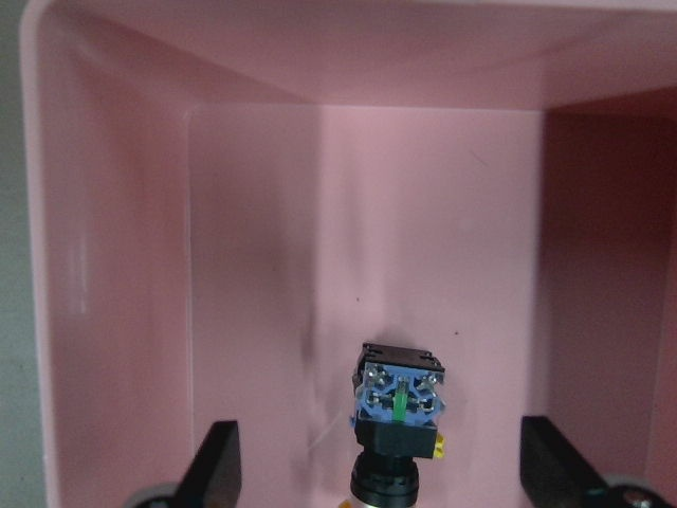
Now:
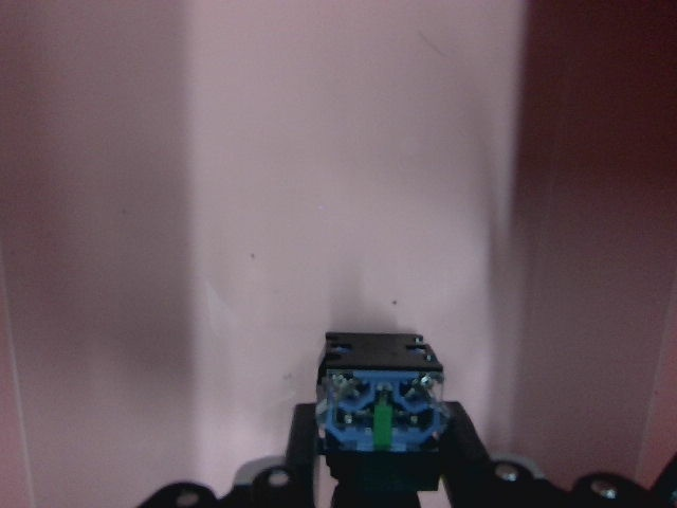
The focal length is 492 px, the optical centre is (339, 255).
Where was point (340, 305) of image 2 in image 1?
[416, 336]
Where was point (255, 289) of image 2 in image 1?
[358, 324]
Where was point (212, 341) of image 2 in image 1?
[326, 361]
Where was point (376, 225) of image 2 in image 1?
[442, 280]
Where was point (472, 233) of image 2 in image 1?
[510, 285]
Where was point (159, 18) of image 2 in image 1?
[303, 147]
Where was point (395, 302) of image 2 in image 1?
[456, 334]
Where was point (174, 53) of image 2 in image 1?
[311, 168]
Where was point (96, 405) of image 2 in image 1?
[244, 406]
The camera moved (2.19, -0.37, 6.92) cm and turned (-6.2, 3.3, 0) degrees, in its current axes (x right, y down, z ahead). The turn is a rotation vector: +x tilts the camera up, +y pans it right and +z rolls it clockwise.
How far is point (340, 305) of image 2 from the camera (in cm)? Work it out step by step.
Same point in image 1: (416, 336)
Lens distortion: small
Corrected for the turn = (416, 336) rotated by (6.2, -3.3, 0) degrees = (386, 282)
Shift in x = 386 - 340 = 46 px
Pixels from centre = 386 - 339 = 47 px
Depth = (focal length · move right - pixels from centre · move ahead) / shift = (492 · 2.19 - 47 · 6.92) / 46 = (1077.48 - 325.24) / 46 = 752.24 / 46 = 16.4 cm
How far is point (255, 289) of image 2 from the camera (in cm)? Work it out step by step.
Same point in image 1: (358, 324)
Lens distortion: small
Corrected for the turn = (358, 324) rotated by (6.2, -3.3, 0) degrees = (330, 270)
Shift in x = 330 - 255 = 75 px
Pixels from centre = 330 - 339 = -9 px
Depth = (focal length · move right - pixels from centre · move ahead) / shift = (492 · 2.19 - (-9) · 6.92) / 75 = (1077.48 - (-62.28)) / 75 = 1139.76 / 75 = 15.2 cm
